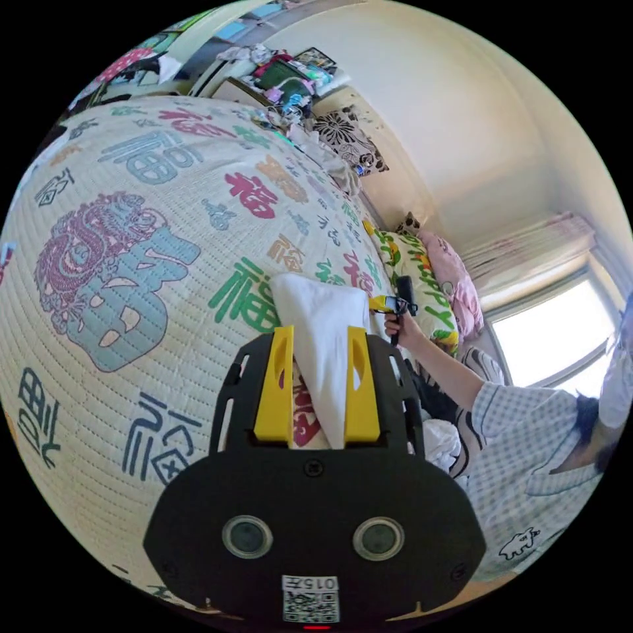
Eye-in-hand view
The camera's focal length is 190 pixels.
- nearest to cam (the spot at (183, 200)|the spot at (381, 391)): the spot at (381, 391)
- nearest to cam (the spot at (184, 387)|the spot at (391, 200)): the spot at (184, 387)
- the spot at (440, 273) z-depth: 102.1 cm
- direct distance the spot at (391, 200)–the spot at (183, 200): 186.5 cm
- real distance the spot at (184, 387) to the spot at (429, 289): 115.1 cm
